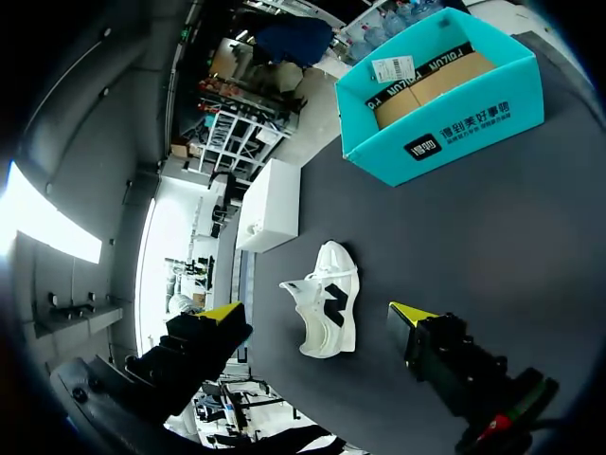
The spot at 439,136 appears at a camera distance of 250 mm.
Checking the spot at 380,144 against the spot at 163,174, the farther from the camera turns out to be the spot at 163,174.
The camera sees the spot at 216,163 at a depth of 4094 mm.
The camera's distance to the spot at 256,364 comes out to 880 mm.
